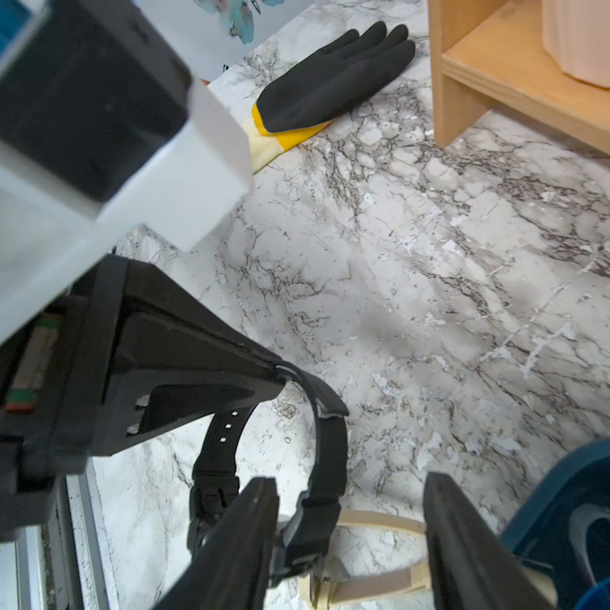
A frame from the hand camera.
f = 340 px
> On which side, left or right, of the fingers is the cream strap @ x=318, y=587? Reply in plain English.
Relative to my fingers, the cream strap @ x=318, y=587 is on my left.
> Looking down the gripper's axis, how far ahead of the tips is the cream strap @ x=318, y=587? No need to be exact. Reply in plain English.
Depth-wise, along the approach, the cream strap @ x=318, y=587 lies in front of the fingers by 4 centimeters.
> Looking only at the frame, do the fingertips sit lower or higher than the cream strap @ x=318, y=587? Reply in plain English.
In the frame, the fingertips appear higher than the cream strap @ x=318, y=587.
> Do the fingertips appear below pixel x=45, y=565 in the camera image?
No.
